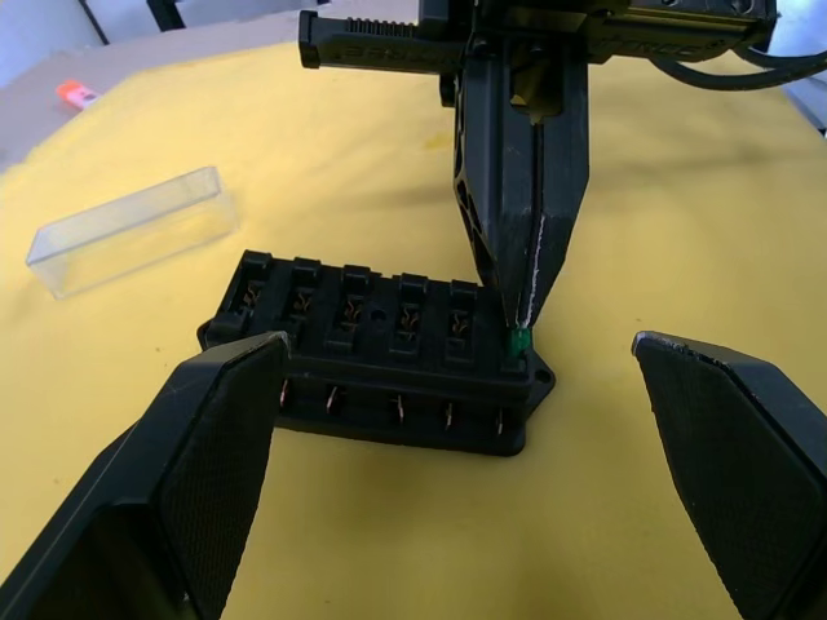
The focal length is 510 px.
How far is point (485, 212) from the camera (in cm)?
12.8
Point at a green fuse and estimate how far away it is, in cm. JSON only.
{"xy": [521, 336], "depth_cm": 13.3}
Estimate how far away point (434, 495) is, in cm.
12.9
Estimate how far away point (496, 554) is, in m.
0.12
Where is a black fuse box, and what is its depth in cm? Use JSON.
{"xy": [401, 361], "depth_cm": 13.4}
